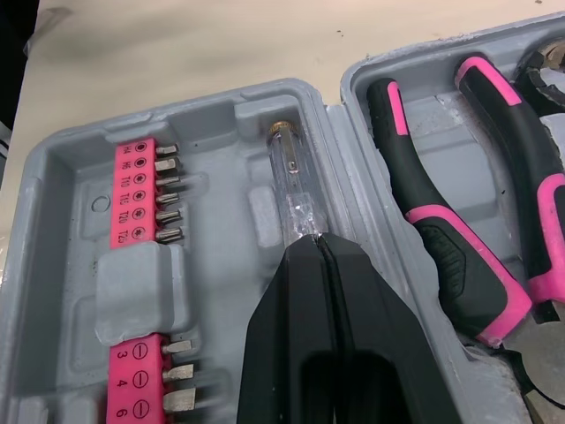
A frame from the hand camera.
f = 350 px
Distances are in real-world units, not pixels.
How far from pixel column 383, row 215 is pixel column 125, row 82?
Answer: I'd say 5.9 in.
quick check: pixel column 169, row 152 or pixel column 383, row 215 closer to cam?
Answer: The nearer one is pixel column 383, row 215.
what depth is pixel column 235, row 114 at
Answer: Pixel column 235, row 114 sits about 5.7 in away.
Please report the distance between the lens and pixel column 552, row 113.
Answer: Pixel column 552, row 113 sits about 5.0 in away.
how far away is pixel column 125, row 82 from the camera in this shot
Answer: Maybe 7.1 in.
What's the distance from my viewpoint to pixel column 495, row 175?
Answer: That's 4.8 in.
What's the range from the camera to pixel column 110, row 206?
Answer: It's 5.6 in away.
